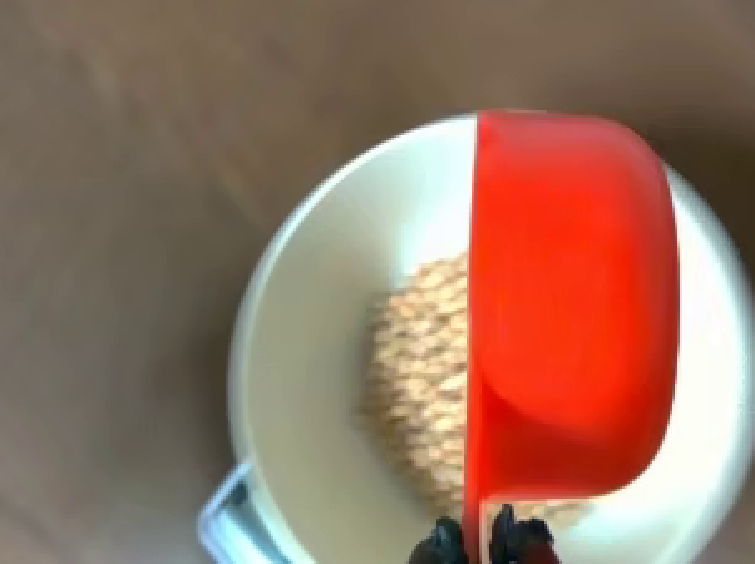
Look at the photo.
What is the true length of the scoop near (575, 239), not its size in pixels, in centimetres?
5.0 cm.
Not the length, the width: how wide is the scoop near (575, 239), in centimetres?
2.6 cm.
What is the Euclidean distance between the bowl near (380, 221) and the scoop near (575, 239), in centimetres?
21.3 cm.
